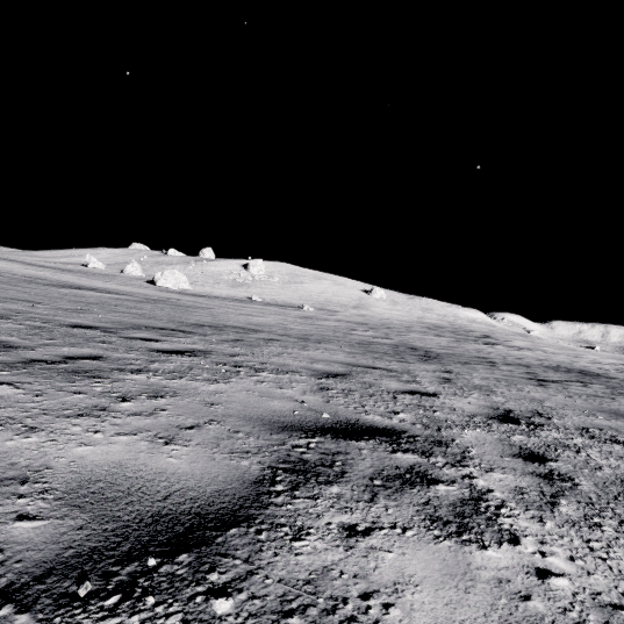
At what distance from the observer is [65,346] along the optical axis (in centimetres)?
411

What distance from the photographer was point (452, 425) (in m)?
3.47

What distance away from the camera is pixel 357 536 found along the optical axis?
1.45 metres

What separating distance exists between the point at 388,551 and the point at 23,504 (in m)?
1.32

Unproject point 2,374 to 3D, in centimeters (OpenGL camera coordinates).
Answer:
(-233, -48, -269)

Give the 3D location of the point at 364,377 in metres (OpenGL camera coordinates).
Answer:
(0.76, -0.97, -5.54)

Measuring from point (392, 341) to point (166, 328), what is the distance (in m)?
12.2

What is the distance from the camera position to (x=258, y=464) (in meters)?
1.94

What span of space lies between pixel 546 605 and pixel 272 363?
4396 millimetres

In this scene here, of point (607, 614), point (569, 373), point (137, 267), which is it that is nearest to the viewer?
point (607, 614)

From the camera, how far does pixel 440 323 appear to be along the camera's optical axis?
57133mm

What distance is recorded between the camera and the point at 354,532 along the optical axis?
4.82 ft

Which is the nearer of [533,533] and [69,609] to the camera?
[69,609]

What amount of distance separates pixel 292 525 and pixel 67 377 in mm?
2430

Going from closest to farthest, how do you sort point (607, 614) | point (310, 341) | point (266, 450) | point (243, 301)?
point (607, 614)
point (266, 450)
point (310, 341)
point (243, 301)

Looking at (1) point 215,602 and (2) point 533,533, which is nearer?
(1) point 215,602

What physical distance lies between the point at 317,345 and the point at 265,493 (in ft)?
26.3

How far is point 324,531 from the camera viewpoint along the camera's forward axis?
4.72 feet

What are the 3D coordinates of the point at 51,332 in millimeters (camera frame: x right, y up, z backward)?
(-3545, -294, -4884)

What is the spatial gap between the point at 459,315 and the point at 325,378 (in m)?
77.2

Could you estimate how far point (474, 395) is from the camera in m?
5.50

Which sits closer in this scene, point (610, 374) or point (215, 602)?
point (215, 602)

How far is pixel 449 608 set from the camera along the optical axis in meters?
1.16
